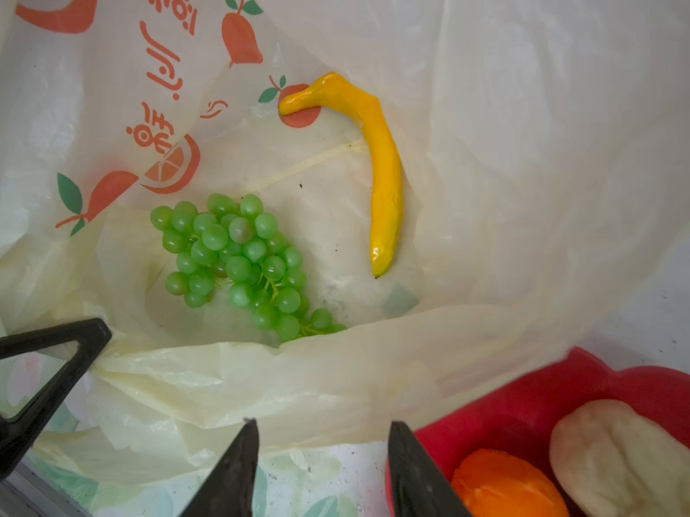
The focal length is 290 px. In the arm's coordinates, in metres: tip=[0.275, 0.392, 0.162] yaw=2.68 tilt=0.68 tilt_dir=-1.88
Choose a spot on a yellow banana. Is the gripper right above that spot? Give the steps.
Yellow banana: pixel (333, 94)
Where the gripper would land: (341, 377)
Gap right in the image ≈ -0.004 m
Gap up in the image ≈ 0.235 m
Image right, in the arm's axes = (cos(yaw), sin(yaw)) = (cos(2.68), sin(2.68)) = (-0.895, 0.445)
Image up, in the arm's axes = (-sin(yaw), cos(yaw)) = (-0.445, -0.895)
Move = gap right · image right + gap up · image up = -0.004 · (-0.895, 0.445) + 0.235 · (-0.445, -0.895) = (-0.101, -0.212) m
New position = tip + move = (0.275, 0.392) + (-0.101, -0.212) = (0.174, 0.180) m
Distance to move = √((-0.101)² + (-0.212)²) = 0.235 m
Lined up (within 0.02 m)? 0.235 ≥ 0.02, so no
